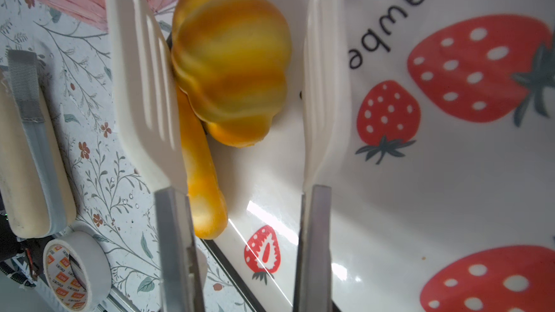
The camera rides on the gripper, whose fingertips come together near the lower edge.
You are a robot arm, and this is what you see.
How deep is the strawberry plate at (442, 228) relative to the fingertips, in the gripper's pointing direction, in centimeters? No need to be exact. 3 cm
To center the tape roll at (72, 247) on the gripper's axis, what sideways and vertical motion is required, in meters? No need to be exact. left 0.20 m; down 0.09 m
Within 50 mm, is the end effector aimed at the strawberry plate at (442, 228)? no
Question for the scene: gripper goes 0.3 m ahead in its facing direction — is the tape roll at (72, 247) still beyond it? no
